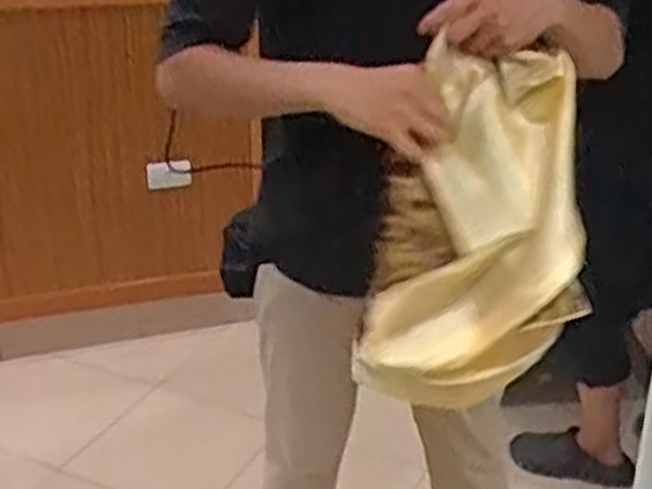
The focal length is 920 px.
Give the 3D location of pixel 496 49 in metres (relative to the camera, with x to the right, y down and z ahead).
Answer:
(0.182, -0.209, 0.975)

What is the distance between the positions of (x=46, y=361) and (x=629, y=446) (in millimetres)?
1329

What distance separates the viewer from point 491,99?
98.7cm

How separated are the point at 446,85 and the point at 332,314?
17.98 inches

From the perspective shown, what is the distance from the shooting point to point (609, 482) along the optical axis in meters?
1.961

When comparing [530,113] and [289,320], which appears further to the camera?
[289,320]

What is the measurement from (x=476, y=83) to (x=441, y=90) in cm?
3.9

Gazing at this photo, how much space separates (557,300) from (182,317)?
5.235 feet

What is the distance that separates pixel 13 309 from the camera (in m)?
2.247

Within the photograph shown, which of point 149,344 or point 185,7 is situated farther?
point 149,344

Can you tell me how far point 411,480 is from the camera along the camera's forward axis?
181.8 centimetres

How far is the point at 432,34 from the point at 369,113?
11.5 cm

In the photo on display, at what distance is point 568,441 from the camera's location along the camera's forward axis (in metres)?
1.989

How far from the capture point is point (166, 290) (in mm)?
2370

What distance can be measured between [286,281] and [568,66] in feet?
1.771

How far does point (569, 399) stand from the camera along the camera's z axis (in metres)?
1.905

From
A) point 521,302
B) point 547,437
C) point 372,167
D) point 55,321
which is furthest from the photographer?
point 55,321

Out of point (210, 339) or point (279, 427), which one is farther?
point (210, 339)

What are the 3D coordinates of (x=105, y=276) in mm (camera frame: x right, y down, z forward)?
(-564, 81, 2367)

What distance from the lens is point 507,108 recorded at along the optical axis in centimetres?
98.9

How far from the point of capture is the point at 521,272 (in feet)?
3.232

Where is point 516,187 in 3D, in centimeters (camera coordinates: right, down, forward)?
(20.6, -6.2, 99.1)

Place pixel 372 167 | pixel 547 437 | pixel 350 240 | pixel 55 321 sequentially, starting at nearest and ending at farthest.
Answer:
pixel 372 167, pixel 350 240, pixel 547 437, pixel 55 321
